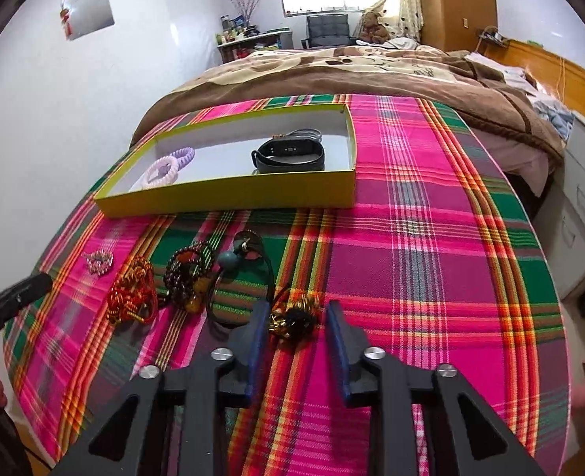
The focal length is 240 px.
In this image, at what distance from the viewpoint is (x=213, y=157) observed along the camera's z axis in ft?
0.885

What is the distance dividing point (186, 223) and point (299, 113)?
0.182m

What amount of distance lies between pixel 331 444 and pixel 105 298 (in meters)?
0.197

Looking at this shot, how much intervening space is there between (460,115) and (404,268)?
26.70 inches

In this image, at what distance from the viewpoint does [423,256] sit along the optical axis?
141 mm

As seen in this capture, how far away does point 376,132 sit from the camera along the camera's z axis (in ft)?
0.841

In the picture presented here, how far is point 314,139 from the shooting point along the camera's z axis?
220 millimetres

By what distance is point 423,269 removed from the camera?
0.443ft

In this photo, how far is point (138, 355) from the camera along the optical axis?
0.121 metres

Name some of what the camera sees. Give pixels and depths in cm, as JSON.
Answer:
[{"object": "small black-and-gold ornament", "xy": [293, 321], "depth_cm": 11.6}, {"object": "blue-grey bead", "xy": [228, 259], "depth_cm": 15.0}]

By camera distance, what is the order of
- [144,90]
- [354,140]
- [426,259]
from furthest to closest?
[144,90] > [354,140] > [426,259]

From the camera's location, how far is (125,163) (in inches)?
10.15

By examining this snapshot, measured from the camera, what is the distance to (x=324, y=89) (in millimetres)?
638

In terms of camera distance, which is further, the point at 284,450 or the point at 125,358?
the point at 125,358

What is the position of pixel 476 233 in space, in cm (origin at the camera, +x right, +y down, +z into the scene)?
(13.6, -0.5, 14.3)

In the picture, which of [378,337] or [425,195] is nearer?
[378,337]

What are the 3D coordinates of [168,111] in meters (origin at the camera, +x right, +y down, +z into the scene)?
(-0.458, -0.474, 0.730)

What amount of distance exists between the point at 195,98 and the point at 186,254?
84.1cm
